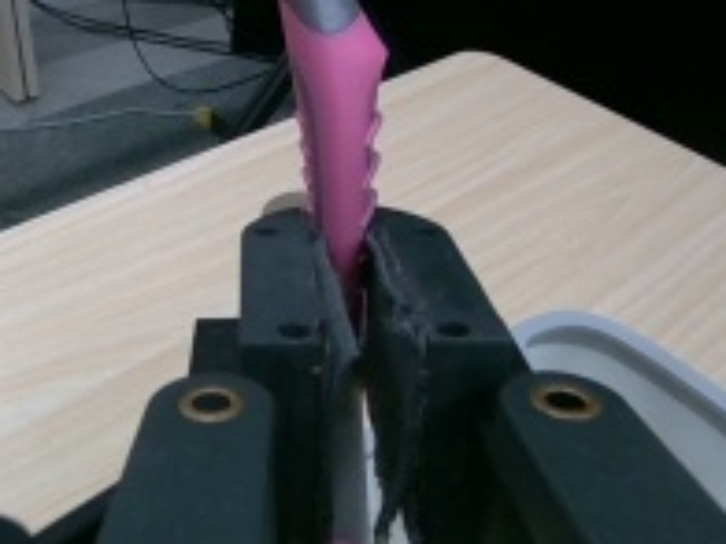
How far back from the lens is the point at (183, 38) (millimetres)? approx. 1872 mm
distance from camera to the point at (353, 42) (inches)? approx. 3.6 in
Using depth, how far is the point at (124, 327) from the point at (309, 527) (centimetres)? approx. 30.4 cm
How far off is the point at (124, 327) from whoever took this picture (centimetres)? approx. 36.6 cm
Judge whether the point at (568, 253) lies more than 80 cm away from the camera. no
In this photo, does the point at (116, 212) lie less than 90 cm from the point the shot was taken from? yes
